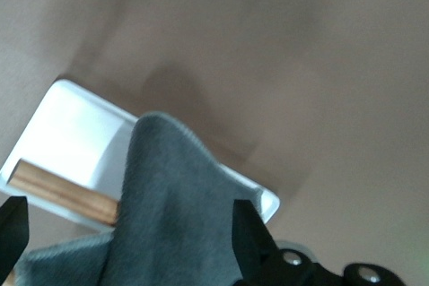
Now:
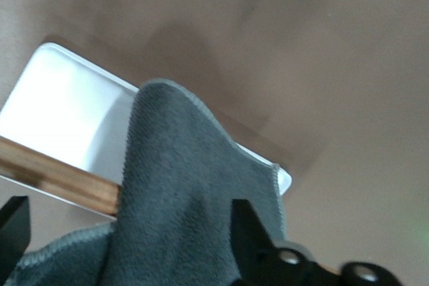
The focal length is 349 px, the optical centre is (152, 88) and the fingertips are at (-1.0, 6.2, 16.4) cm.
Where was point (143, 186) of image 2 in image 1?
[137, 201]
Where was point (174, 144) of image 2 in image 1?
[165, 167]
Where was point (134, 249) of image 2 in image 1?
[129, 252]
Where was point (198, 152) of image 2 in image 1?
[187, 175]
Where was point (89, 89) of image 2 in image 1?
[95, 120]
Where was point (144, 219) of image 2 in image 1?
[137, 228]
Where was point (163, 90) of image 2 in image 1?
[158, 121]
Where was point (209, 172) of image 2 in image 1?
[196, 192]
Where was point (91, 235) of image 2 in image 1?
[95, 242]
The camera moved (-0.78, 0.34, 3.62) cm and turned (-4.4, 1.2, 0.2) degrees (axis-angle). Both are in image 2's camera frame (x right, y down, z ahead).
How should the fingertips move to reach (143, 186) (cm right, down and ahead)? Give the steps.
Match in image 1: (137, 201)
Lens distortion: small, but the point shifts too little to triangulate reliably
Depth ≈ 16.2 cm
Right of the camera = (x − centre x) × depth ÷ focal length = (143 − 152) × 16.2 ÷ 349 = -0.4 cm
Down from the camera = (y − centre y) × depth ÷ focal length = (186 − 88) × 16.2 ÷ 349 = 4.5 cm
Offset = (right, down, depth) − fingertips = (-0.4, 4.5, 16.2) − (-1.0, 6.2, 16.4) = (0.6, -1.7, -0.2) cm
Between the fingers? maybe
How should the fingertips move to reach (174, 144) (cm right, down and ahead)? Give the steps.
Match in image 1: (165, 167)
Lens distortion: small
Corrected for the turn = (165, 167) rotated by (4.4, -1.2, -0.2) degrees = (158, 139)
Shift in x = 158 − 174 = -16 px
Pixels from centre = 158 − 152 = 6 px
Depth = (focal length × move right − pixels from centre × move ahead) ÷ shift = (349 × (-0.78) − 6 × 3.62) ÷ (-16) = (-272.22 − 21.72) ÷ (-16) = -293.94 ÷ (-16) = 18.4 cm
Right of the camera = (x − centre x) × depth ÷ focal length = (174 − 152) × 18.4 ÷ 349 = 1.2 cm
Down from the camera = (y − centre y) × depth ÷ focal length = (144 − 88) × 18.4 ÷ 349 = 3.0 cm
Offset = (right, down, depth) − fingertips = (1.2, 3.0, 18.4) − (-1.0, 6.2, 16.4) = (2.2, -3.2, 2.0) cm
Between the fingers? no
